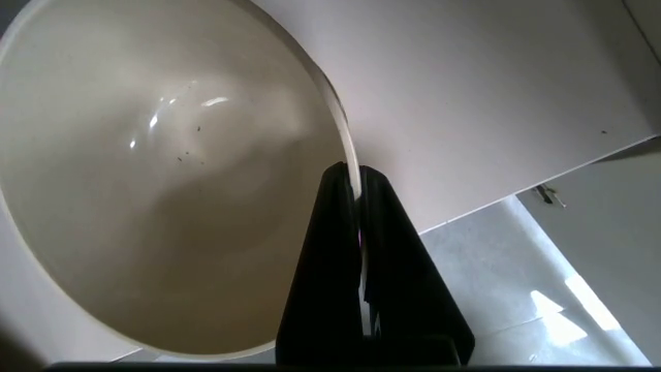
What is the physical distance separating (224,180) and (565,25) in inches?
7.57

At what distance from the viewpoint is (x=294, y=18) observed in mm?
199

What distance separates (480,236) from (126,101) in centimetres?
50.4

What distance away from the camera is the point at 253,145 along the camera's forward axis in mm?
186

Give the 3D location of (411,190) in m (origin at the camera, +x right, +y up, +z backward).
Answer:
(0.044, -0.003, -0.188)

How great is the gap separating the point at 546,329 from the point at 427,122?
50.2 centimetres

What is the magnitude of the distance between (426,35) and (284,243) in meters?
0.138

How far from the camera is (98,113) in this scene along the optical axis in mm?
170

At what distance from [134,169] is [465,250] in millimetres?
487

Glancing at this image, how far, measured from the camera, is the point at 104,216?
0.177 meters

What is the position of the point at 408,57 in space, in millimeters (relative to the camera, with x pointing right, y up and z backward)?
(44, 72, -191)

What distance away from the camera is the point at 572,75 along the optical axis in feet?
0.543

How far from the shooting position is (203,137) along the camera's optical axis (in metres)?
0.188

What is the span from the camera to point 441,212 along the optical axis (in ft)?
0.597

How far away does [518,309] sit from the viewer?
0.521 meters

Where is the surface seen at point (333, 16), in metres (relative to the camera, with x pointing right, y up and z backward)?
(0.001, 0.100, -0.199)

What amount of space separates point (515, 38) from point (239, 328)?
0.655 ft

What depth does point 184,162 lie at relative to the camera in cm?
19.0
